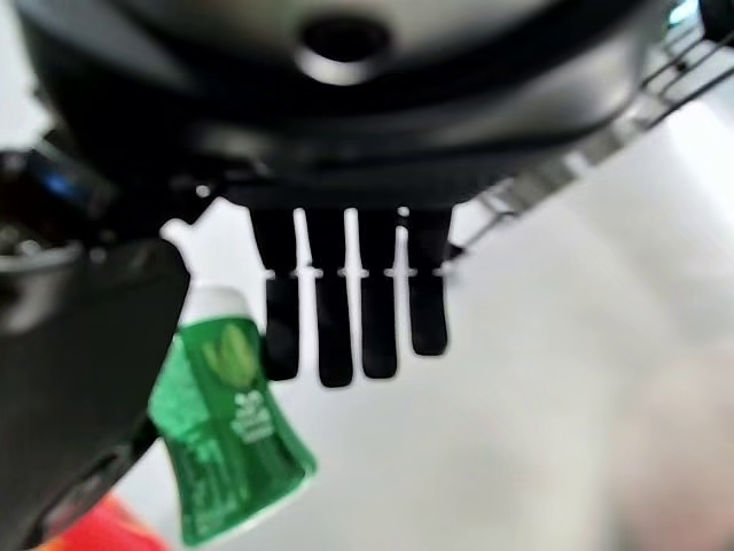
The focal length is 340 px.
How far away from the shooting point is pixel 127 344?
2.58 inches

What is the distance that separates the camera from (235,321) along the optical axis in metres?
0.128

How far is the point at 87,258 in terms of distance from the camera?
58mm

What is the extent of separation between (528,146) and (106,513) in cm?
32.9

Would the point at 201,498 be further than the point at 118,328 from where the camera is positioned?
Yes

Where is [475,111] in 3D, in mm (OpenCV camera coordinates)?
(17, -28, 54)

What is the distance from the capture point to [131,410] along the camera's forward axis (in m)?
0.072

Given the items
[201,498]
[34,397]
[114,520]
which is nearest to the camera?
[34,397]

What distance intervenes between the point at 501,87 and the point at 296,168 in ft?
0.117

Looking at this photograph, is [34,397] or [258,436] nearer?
[34,397]

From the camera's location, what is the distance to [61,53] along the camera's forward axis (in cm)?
4.8

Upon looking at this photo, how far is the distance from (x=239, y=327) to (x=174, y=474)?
0.050 m

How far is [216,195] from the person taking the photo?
0.069m

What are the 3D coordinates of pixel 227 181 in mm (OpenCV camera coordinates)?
(-27, -20, 67)

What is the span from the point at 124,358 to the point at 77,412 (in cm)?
1.1

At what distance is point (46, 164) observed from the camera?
59 mm

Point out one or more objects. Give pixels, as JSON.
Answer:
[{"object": "green container", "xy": [229, 449]}]

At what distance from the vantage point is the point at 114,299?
0.060 meters
